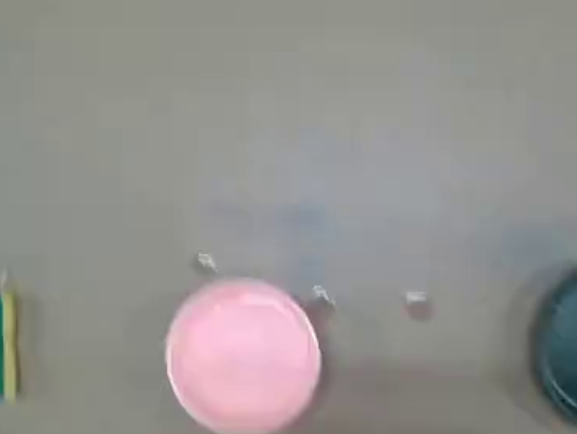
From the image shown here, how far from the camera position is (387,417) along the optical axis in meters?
0.56

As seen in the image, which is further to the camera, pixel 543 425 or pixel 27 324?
pixel 27 324

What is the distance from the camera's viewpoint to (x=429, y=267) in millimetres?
566

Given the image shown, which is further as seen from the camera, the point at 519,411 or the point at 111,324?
the point at 111,324

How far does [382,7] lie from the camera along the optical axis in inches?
23.08

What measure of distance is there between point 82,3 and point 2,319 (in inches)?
12.11

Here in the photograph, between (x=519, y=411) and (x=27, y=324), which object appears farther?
(x=27, y=324)

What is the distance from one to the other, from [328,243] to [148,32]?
26.2cm

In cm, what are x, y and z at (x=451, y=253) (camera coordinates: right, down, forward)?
(15.4, 3.4, 56.5)

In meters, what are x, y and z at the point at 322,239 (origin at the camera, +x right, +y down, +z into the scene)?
(0.033, 0.022, 0.577)

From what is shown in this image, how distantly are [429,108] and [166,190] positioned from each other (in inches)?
10.22

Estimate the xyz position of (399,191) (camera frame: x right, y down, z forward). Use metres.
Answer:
(0.105, -0.023, 0.573)

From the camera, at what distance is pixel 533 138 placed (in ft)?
1.85

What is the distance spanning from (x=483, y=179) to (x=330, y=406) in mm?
258

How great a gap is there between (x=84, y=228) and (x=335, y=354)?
0.881ft

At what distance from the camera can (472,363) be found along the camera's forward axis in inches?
21.90

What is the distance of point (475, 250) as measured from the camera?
563mm

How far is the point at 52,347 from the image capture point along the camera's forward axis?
1.954ft

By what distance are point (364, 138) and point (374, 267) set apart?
121mm

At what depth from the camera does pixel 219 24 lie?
60.0 centimetres

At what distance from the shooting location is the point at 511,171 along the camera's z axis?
0.56 meters
